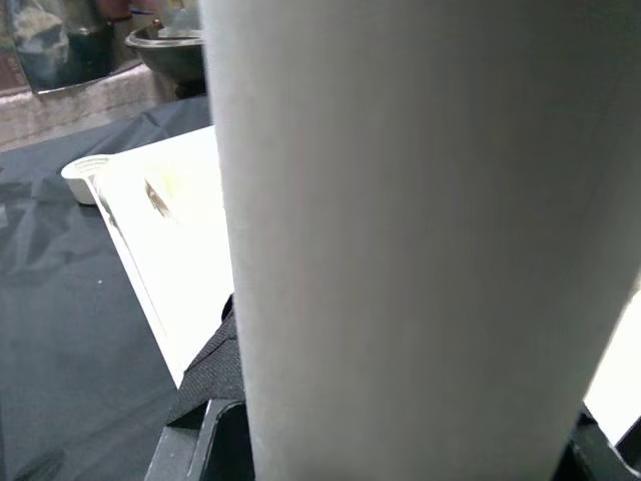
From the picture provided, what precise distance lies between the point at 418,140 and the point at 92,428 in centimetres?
22.1

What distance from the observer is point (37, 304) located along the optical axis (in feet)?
0.860

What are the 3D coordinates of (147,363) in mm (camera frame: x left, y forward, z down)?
(96, 222, 68)

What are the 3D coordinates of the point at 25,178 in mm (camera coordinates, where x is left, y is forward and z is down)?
(289, 393, -58)

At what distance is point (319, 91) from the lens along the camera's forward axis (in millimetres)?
41

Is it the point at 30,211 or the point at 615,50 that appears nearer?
the point at 615,50

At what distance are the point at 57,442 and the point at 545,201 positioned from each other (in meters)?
0.233

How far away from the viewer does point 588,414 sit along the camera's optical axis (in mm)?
66

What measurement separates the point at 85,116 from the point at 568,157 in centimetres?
66.4

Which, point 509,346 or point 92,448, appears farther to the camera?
point 92,448

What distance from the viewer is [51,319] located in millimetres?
252

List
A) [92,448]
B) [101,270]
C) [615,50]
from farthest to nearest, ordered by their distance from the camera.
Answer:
[101,270], [92,448], [615,50]

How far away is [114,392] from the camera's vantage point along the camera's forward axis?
0.211m

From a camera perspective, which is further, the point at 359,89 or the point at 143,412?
the point at 143,412

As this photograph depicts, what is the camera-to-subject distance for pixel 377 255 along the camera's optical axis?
4.5 centimetres

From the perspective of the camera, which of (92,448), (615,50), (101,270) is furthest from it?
(101,270)

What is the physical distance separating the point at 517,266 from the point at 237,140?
0.112 ft

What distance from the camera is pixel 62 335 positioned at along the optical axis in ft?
0.795

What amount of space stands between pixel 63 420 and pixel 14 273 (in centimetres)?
14.0

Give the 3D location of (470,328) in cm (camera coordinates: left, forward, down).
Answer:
(-1.7, 4.8, 1.1)

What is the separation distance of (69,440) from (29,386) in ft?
0.154

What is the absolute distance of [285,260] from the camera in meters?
0.049

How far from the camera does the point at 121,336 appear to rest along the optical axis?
237 millimetres
